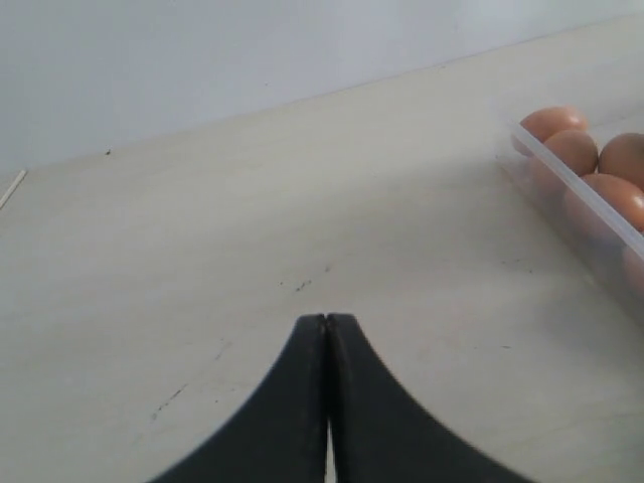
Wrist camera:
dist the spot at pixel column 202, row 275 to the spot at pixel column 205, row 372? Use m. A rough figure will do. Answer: Approx. 0.10 m.
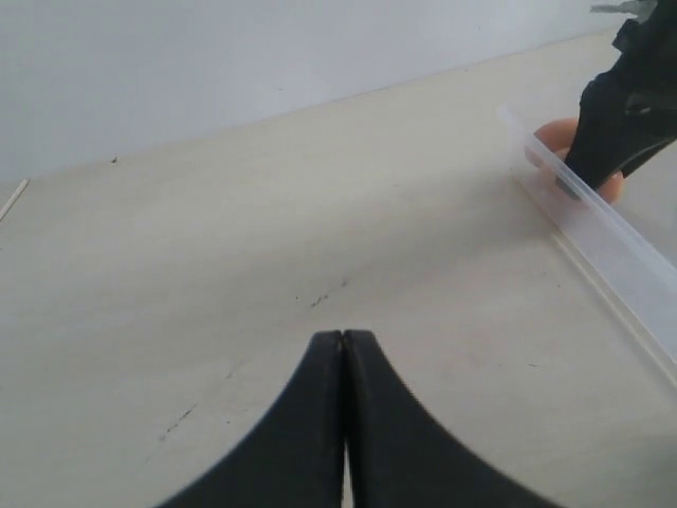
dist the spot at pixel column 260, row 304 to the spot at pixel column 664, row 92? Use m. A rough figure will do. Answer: Approx. 0.29 m.
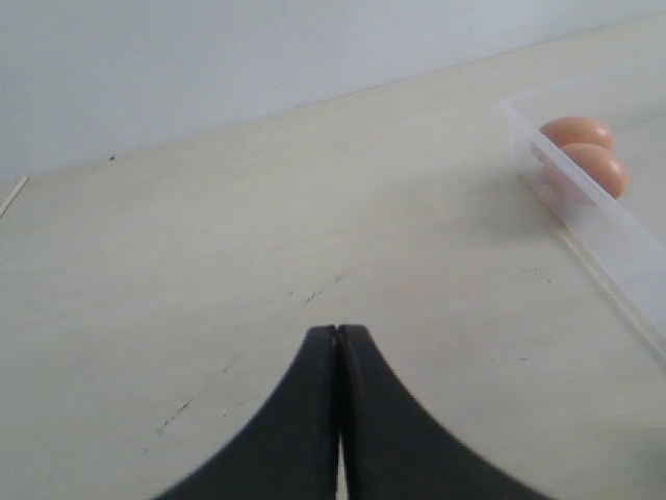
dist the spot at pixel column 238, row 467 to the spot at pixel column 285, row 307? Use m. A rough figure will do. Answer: Approx. 0.31 m.
